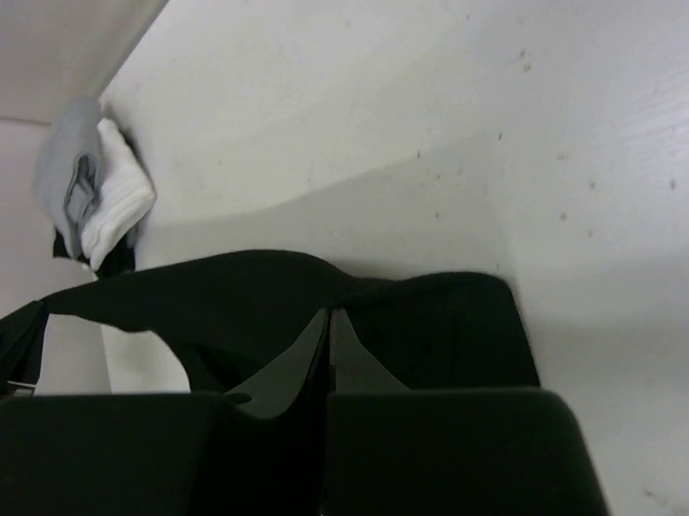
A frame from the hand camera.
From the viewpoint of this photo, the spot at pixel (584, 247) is 8 inches away.
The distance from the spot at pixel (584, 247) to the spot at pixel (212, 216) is 14 inches.
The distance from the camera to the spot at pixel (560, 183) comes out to 8 inches.
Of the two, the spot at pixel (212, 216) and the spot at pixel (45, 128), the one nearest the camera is the spot at pixel (212, 216).
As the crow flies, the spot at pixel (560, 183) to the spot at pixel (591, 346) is 3 inches.
